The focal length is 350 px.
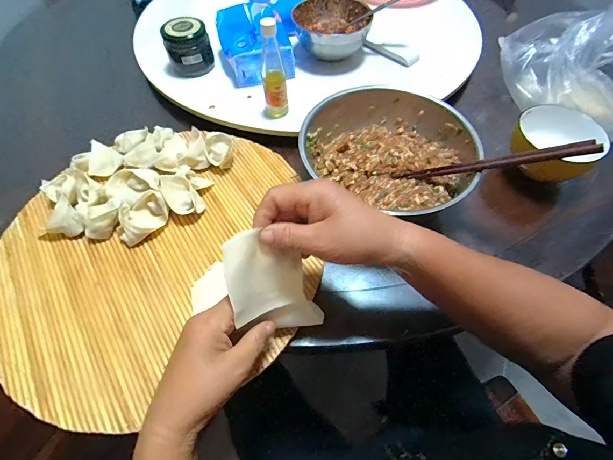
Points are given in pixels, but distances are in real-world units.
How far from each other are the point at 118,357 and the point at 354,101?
0.432 meters

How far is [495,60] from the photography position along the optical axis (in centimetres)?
59.1

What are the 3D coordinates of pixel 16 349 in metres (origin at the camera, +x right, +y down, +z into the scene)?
(-0.301, 0.124, 0.370)

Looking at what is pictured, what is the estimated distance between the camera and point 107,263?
41.9 centimetres

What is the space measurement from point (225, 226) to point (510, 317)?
1.078 ft

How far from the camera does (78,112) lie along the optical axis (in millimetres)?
608

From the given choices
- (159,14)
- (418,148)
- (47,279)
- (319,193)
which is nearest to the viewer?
(319,193)

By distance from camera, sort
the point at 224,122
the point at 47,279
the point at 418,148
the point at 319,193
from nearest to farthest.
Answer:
the point at 319,193 < the point at 47,279 < the point at 418,148 < the point at 224,122

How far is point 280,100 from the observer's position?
20.06 inches

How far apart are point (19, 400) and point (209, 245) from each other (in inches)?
9.19

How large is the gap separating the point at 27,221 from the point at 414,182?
1.650 feet

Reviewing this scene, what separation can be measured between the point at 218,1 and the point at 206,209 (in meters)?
0.471

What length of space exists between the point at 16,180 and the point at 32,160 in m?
0.042

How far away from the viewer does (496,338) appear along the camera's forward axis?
1.056ft

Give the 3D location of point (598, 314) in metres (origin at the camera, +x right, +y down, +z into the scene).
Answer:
(0.258, 0.074, 0.297)

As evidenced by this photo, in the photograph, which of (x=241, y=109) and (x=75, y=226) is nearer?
(x=75, y=226)

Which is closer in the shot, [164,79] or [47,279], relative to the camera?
[47,279]

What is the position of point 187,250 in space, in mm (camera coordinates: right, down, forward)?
(-145, 25, 426)

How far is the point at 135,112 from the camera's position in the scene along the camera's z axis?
0.617 meters

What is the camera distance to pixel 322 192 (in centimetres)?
27.7

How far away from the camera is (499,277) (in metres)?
0.294

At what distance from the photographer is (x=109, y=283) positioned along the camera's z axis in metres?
0.406

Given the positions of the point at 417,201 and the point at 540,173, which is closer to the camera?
the point at 417,201
